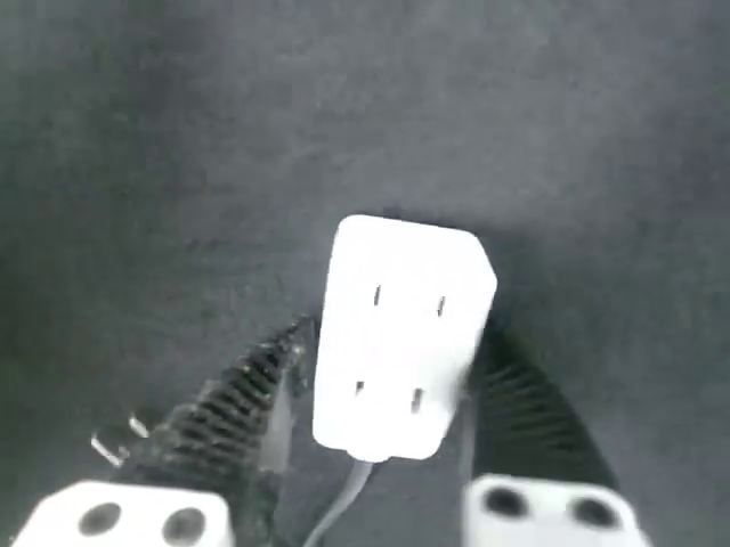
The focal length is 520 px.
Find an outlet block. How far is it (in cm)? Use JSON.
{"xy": [402, 335], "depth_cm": 10.2}
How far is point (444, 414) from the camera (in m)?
0.110
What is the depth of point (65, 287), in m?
0.117
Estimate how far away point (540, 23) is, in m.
0.090
